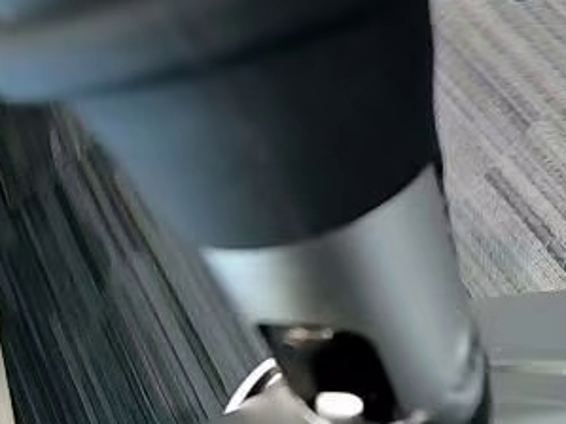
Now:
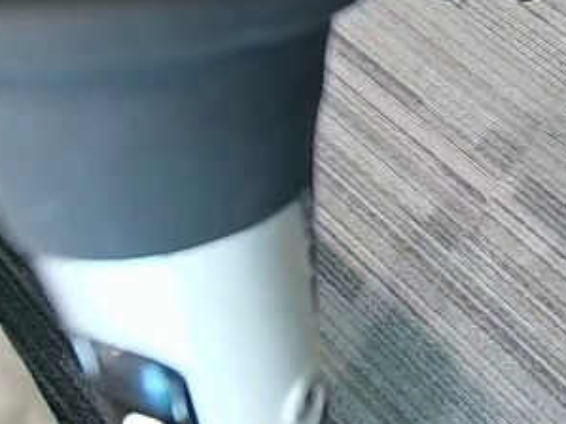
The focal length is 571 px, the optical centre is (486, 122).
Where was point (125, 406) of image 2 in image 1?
on the gripper
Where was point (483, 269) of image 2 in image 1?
hidden
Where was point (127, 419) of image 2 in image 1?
on the gripper
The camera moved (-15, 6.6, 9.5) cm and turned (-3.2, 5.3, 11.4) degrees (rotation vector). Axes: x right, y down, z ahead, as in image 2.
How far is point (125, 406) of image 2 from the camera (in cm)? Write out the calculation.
Same point in image 1: it moves with the camera, so can't triangulate
Estimated depth ≈ 7.2 cm
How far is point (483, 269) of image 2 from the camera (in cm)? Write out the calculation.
Same point in image 1: hidden, so can't triangulate
Estimated depth ≈ 54.0 cm
